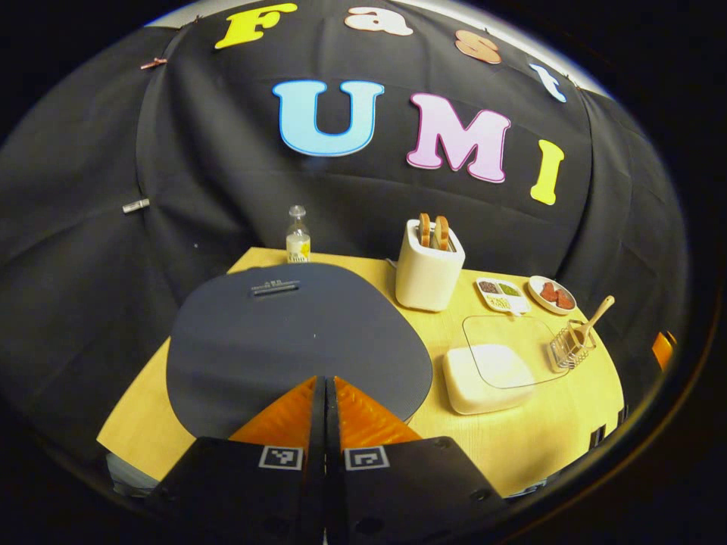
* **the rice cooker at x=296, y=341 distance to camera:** 17.9 cm
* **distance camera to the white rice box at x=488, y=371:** 36.1 cm
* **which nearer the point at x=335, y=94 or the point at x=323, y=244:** the point at x=335, y=94
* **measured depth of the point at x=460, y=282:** 69.2 cm
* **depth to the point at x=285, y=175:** 65.5 cm
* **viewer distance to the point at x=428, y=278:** 50.8 cm
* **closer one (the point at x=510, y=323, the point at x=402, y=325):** the point at x=402, y=325
